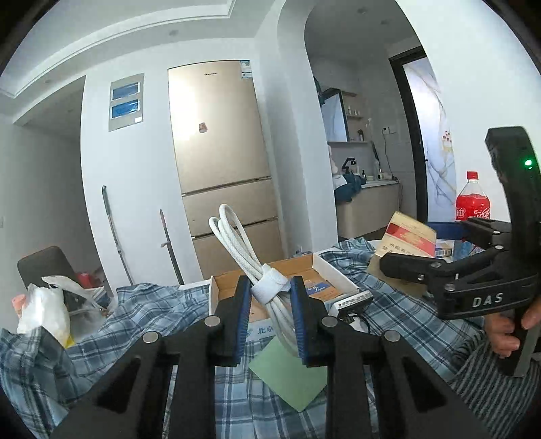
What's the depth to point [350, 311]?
approximately 27.1 cm
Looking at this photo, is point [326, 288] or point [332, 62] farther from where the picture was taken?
point [332, 62]
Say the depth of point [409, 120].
approximately 150.3 cm
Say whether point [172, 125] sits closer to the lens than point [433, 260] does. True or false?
false
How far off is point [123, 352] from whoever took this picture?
approximately 22.8 cm
